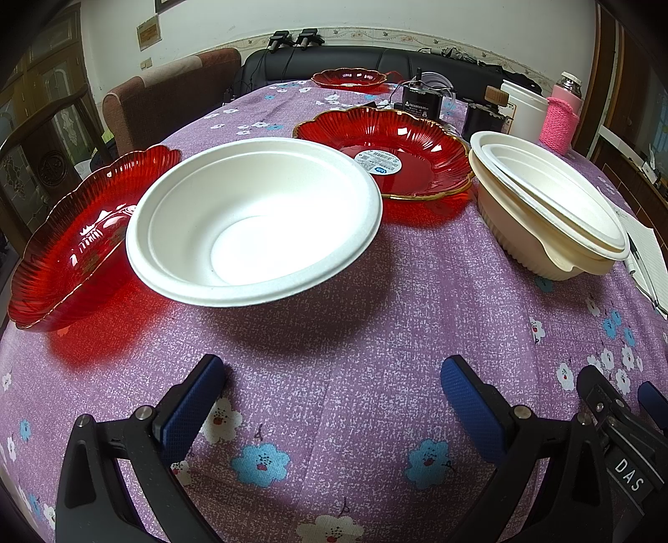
Tell me how far into the scene the spot at [337, 122] sits, measured from the camera. Give it in mm. Approximately 228 millimetres.
Looking at this photo, what's the depth of the spot at [307, 230] in mm? Looks like 152 millimetres.
How far apart are the spot at [481, 351] and the spot at [337, 122] in real space, point to point in mm? Looks like 241 millimetres.
Which is closer: the spot at [320, 445], the spot at [239, 76]? The spot at [320, 445] is the nearer one.
From this vantage point, how far off is the spot at [481, 351] in mm? Looks like 113 millimetres.
What's the depth of the spot at [330, 318] in this frame in mm? I'd say 127 millimetres.
Depth estimate for the spot at [379, 171], please. Give it in mm. Roughly 206 millimetres.
Please give distance of the spot at [239, 76] from the spot at [379, 171]. Give it in mm. It comes to 1563 millimetres.
